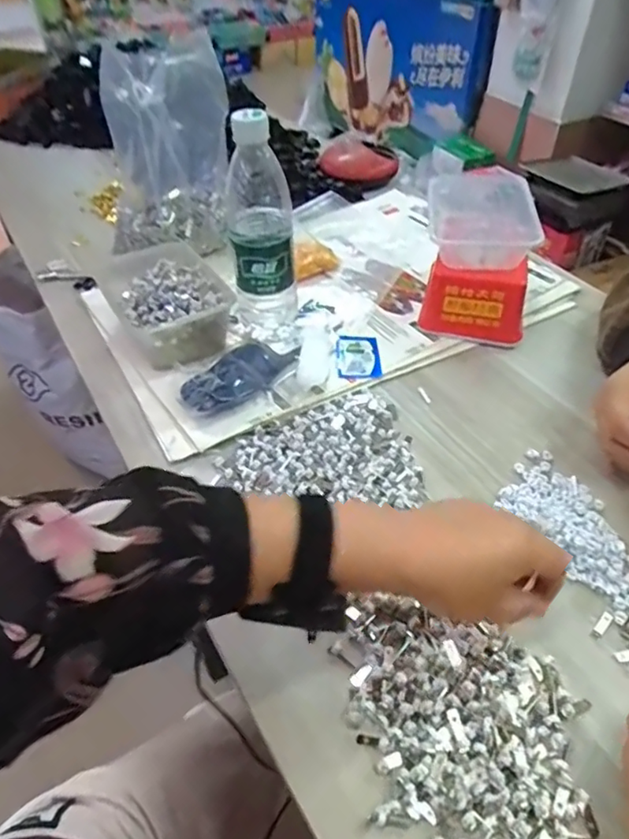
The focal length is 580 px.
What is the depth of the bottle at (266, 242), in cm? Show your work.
Edges: (252, 108), (266, 340)
Actual size: about 22.7 cm
Apparent size = sqrt((266 - 252)^2 + (340 - 108)^2) = 232 px
Depth = focal length * actual size / apparent size = 580 * 22.7 / 232 = 56.8 cm
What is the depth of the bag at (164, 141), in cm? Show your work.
Edges: (183, 35), (203, 254)
Actual size: about 26.0 cm
Apparent size = sqrt((203 - 183)^2 + (254 - 35)^2) = 220 px
Depth = focal length * actual size / apparent size = 580 * 26.0 / 220 = 68.5 cm
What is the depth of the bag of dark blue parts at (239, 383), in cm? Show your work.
Edges: (189, 408), (296, 348)
Actual size: about 12.3 cm
Apparent size = sqrt((296 - 189)^2 + (408 - 348)^2) = 123 px
Depth = focal length * actual size / apparent size = 580 * 12.3 / 123 = 58.0 cm
